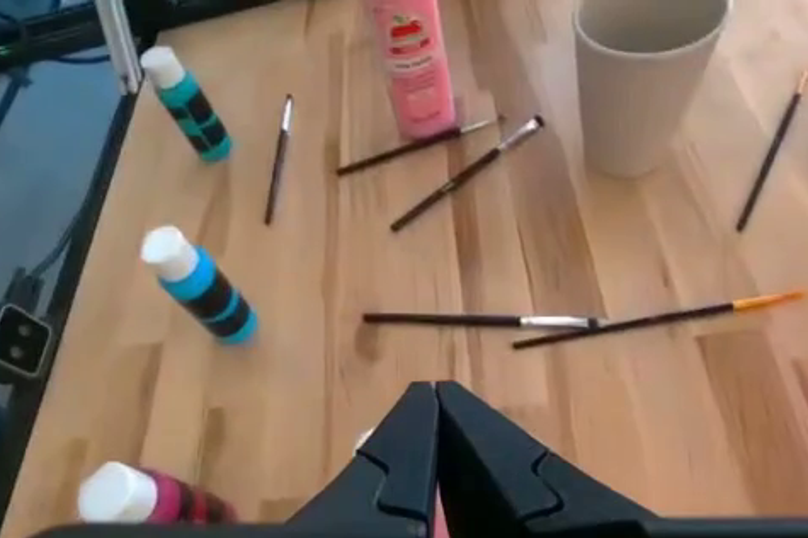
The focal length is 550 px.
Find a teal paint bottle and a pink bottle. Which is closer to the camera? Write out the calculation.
Teal paint bottle: at (181, 94), depth ≈ 44.2 cm
Pink bottle: at (422, 67), depth ≈ 39.6 cm
Compare the depths: 39.6 < 44.2
Answer: pink bottle
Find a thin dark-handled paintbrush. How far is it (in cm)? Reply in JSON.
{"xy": [756, 303], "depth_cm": 32.3}
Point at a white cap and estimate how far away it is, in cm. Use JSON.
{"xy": [116, 499], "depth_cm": 24.3}
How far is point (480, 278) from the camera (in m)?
0.38
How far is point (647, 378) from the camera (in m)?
0.32
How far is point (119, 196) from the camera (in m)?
0.51
